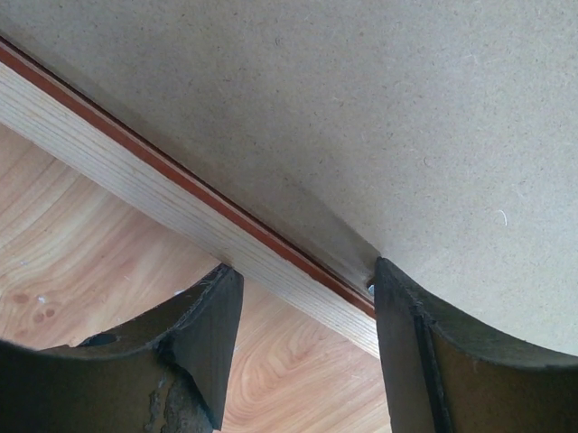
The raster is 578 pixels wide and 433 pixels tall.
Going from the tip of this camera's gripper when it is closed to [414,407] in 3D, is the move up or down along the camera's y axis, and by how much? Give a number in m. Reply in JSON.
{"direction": "down", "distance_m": 0.025}

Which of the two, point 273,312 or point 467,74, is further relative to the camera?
point 273,312

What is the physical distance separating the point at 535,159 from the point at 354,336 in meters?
0.099

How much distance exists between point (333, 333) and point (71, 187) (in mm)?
121

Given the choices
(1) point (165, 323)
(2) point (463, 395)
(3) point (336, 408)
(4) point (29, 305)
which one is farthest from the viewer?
(3) point (336, 408)

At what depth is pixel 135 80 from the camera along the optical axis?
0.115 m

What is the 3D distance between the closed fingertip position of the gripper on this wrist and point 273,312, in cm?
3.3

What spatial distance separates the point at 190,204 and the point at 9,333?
101 mm

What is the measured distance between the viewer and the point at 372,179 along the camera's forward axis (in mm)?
136

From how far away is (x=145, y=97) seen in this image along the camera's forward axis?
118 mm

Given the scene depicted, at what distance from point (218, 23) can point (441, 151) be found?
0.082 metres

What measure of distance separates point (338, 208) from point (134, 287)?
8.5cm

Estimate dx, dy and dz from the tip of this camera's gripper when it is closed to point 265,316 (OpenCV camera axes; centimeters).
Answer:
(-1.7, 2.4, 2.0)

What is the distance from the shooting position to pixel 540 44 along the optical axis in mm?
116

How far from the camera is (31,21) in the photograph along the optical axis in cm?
10.6

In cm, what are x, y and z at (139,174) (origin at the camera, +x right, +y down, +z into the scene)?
(-4.6, -1.3, 12.2)

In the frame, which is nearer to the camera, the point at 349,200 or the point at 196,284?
the point at 196,284

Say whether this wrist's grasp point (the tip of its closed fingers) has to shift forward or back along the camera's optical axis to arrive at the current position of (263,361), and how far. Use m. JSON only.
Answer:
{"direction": "forward", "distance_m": 0.033}

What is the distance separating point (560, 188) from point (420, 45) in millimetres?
81

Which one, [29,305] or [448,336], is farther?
[29,305]

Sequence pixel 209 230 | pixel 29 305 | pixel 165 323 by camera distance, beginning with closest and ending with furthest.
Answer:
pixel 165 323 < pixel 209 230 < pixel 29 305

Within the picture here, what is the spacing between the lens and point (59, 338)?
165 mm

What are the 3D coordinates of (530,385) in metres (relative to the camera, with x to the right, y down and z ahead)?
(0.029, 0.020, 0.045)

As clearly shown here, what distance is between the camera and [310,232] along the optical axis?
0.145m

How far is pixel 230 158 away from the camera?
12.9 cm

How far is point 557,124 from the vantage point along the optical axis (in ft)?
0.425

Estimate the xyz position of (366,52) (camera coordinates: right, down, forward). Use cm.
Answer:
(2.3, -4.9, 11.5)
